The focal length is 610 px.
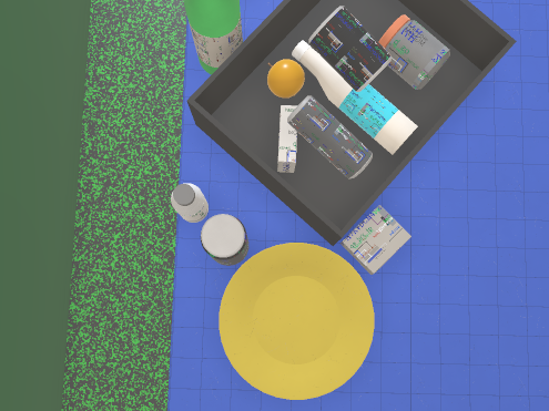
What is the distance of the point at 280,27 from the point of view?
0.98 metres

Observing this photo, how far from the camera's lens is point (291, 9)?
96.2cm

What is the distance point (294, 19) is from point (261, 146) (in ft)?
0.70

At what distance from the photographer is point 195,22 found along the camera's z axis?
85.4cm

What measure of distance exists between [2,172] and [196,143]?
0.41 metres

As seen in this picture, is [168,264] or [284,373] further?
[168,264]

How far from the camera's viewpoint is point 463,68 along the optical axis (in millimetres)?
1039

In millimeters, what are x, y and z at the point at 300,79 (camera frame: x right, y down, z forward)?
(40, -199, 978)

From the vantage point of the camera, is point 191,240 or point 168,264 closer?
point 191,240

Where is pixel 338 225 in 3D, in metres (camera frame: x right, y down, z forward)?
(0.104, 0.032, 0.991)

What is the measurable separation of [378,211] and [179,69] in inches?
35.37

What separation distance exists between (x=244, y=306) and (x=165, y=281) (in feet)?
2.16

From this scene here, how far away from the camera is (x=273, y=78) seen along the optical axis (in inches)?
38.42

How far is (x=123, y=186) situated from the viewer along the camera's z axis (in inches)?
63.61

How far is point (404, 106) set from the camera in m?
1.03

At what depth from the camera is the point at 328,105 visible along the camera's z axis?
1.02m
